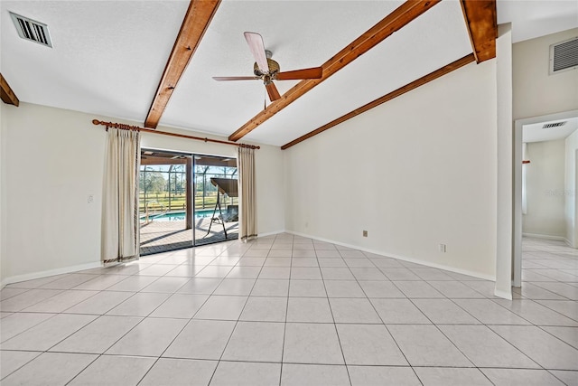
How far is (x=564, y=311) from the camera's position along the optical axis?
1844 millimetres

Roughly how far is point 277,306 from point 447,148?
3151 mm

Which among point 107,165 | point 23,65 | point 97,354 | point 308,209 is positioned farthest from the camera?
point 308,209

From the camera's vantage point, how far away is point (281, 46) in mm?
2082

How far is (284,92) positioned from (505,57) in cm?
257

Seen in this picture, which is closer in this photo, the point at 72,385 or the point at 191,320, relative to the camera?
the point at 72,385

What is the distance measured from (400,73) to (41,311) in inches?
204

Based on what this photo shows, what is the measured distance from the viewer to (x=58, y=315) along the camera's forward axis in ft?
6.37

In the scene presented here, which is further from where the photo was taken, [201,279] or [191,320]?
[201,279]

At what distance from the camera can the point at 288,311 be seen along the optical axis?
76.5 inches

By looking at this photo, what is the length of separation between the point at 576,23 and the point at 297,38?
2969 millimetres

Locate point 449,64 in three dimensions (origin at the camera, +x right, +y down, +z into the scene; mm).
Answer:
(2184, -1747, 2602)

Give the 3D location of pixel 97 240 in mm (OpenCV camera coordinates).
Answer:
(-3188, 799, 3188)

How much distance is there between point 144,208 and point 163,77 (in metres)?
2.87

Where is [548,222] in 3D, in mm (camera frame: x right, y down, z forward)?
(5465, 627, 4020)

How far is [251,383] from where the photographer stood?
1219mm

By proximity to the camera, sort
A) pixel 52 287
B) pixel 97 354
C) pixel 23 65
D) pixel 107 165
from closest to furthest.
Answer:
pixel 97 354 → pixel 23 65 → pixel 52 287 → pixel 107 165

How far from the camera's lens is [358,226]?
3.94m

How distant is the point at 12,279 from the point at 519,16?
691 centimetres

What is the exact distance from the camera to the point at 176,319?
73.2 inches

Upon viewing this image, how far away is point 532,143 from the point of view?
420 cm

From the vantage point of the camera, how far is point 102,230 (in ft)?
10.6

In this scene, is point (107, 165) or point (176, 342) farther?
point (107, 165)
